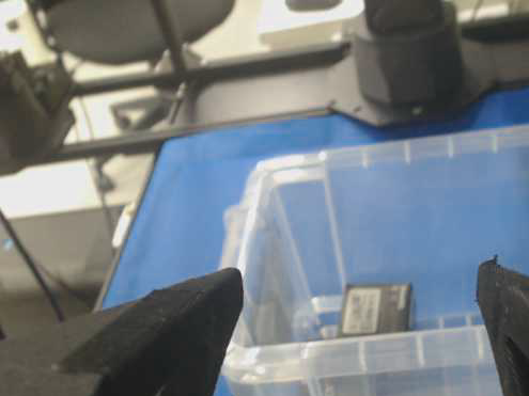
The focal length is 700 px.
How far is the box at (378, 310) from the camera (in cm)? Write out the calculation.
Real size ≈ 5.2 cm
Opposite edges: (342, 310), (410, 310)
Size in the image = 410 − 342 = 68 px
Distance from the camera = focal length × real size / size in the image = 700 × 5.2 / 68 = 53.5 cm
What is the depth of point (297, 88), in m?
0.860
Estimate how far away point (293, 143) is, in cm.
77.4
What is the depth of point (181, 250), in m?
0.669
